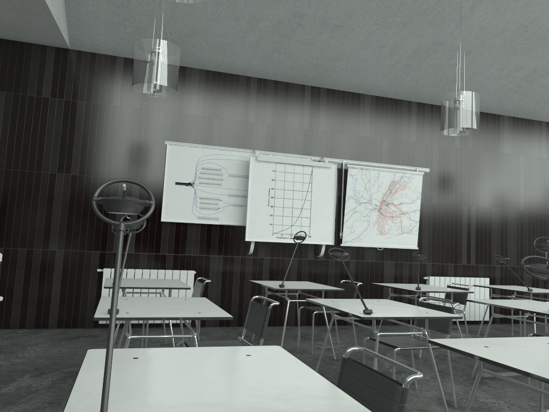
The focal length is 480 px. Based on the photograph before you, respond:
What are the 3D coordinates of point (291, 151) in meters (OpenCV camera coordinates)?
(0.23, -0.73, 6.38)

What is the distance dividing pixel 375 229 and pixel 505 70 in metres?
2.79

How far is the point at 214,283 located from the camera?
19.4ft

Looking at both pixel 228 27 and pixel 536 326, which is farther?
pixel 536 326

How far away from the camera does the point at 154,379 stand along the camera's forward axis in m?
1.34

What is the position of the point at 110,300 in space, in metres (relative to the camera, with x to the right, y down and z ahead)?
(-1.03, 0.59, 2.98)

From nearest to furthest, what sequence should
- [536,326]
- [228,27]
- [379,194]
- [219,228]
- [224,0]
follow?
1. [224,0]
2. [228,27]
3. [219,228]
4. [379,194]
5. [536,326]

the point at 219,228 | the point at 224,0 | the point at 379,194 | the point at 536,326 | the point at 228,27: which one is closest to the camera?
the point at 224,0

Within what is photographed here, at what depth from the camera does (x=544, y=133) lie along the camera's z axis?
7768mm

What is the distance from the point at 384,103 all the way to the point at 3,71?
4.92 metres

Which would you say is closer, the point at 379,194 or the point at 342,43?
the point at 342,43

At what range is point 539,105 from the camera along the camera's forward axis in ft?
24.0

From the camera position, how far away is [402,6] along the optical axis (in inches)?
208

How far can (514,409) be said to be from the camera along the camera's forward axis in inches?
129

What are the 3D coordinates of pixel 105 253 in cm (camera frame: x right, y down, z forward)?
(-198, 55, 555)

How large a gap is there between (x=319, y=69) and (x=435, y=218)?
2.75m

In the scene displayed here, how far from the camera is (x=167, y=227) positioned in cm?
579

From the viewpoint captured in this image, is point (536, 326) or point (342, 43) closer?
point (342, 43)

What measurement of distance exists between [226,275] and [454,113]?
324 cm

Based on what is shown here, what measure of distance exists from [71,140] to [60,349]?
2.42 metres

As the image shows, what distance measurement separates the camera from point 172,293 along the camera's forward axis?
5685 mm

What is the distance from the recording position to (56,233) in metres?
5.41

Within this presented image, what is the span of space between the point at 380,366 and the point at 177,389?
3.40m
